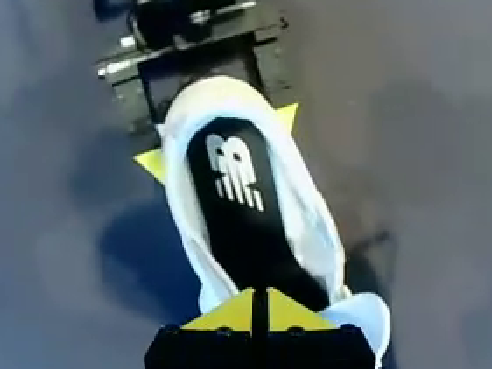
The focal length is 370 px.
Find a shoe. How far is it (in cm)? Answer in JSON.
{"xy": [247, 207], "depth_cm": 26.3}
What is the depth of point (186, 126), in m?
0.189
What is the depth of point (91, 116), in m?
0.278
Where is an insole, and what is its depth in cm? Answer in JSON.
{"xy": [228, 154], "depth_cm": 25.8}
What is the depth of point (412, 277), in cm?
33.6
